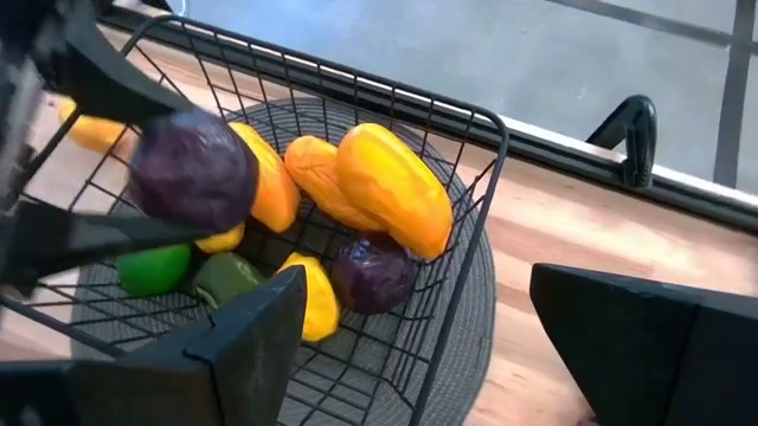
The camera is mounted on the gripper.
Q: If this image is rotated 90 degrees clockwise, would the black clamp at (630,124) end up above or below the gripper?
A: below
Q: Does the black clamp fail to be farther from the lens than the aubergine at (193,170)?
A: no
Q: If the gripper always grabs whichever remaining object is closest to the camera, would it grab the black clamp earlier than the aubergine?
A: no
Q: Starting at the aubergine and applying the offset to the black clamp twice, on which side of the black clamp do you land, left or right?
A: right
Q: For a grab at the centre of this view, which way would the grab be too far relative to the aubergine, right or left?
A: right
